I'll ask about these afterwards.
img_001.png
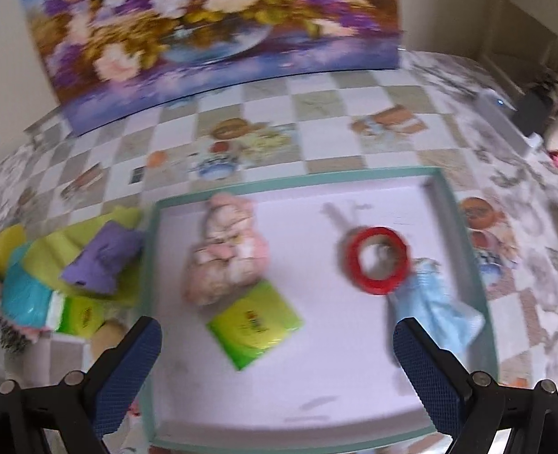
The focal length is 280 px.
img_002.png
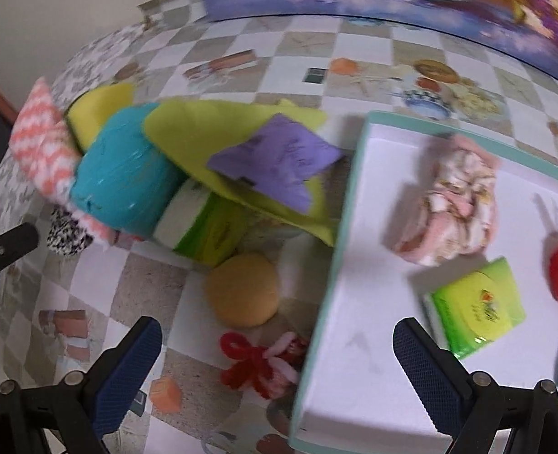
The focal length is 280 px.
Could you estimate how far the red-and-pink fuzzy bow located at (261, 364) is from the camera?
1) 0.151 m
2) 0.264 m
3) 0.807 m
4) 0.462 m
1)

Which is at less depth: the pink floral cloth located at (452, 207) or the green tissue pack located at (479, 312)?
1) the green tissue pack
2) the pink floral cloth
1)

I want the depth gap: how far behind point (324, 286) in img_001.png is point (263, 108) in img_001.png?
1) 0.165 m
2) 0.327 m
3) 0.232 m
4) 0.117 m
4)

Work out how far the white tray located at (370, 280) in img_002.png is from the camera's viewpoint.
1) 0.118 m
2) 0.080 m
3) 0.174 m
3)

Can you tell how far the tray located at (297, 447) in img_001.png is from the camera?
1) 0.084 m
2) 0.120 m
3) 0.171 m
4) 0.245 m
3)

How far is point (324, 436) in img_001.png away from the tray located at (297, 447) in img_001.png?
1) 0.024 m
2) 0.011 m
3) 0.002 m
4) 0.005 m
1)

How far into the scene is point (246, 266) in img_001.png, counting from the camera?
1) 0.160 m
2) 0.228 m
2)

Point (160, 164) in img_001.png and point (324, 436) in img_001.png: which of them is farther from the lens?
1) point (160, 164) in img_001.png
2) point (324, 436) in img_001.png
1)

